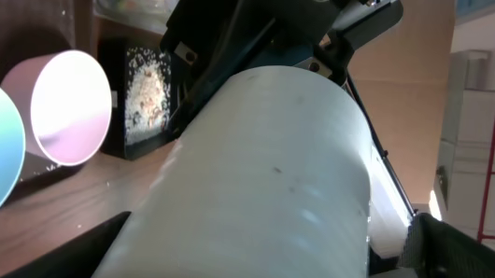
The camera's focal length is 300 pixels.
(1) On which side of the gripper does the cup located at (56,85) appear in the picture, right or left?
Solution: left
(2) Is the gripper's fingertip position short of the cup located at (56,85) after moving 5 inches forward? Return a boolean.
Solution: true
